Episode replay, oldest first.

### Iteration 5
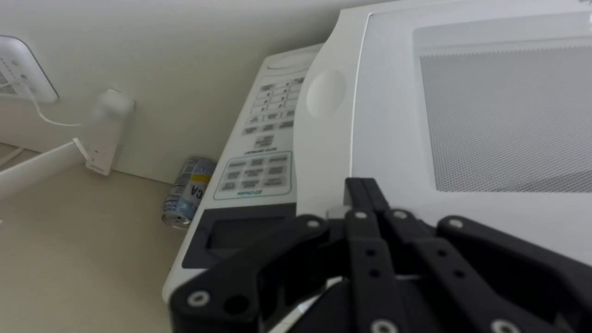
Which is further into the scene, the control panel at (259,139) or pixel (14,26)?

Pixel (14,26) sits farther back.


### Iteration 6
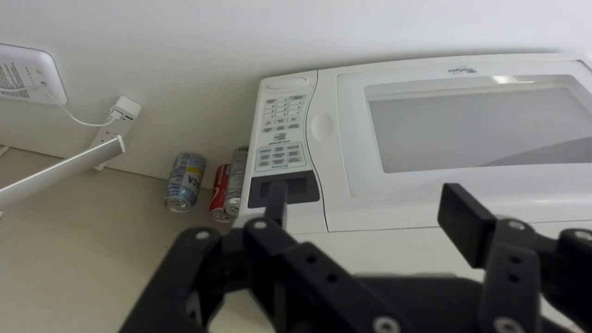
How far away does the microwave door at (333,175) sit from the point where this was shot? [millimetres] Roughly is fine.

That's 401 mm.

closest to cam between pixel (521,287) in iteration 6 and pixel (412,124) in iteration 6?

The closer one is pixel (521,287) in iteration 6.

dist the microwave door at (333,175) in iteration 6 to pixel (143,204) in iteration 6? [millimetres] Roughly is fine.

Just about 510 mm.

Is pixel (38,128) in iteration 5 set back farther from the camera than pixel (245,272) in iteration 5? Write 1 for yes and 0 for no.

1

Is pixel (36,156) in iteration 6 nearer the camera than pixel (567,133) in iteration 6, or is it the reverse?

Should be pixel (567,133) in iteration 6.

